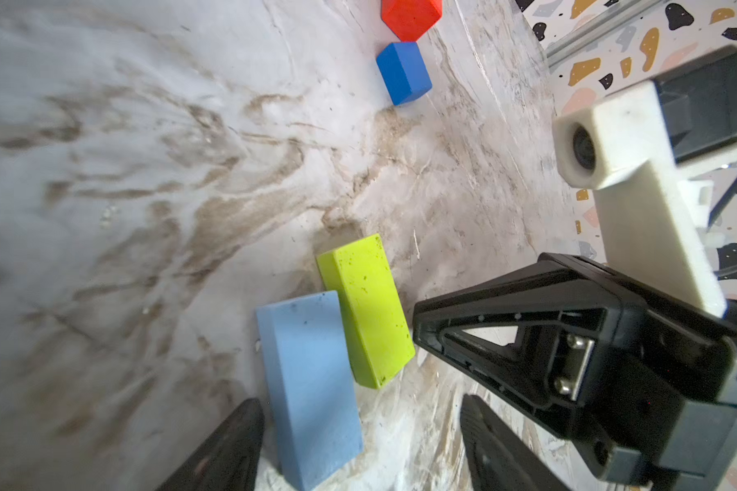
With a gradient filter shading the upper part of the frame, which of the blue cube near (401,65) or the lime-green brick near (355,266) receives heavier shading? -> the blue cube
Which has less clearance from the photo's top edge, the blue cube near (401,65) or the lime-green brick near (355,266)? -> the blue cube
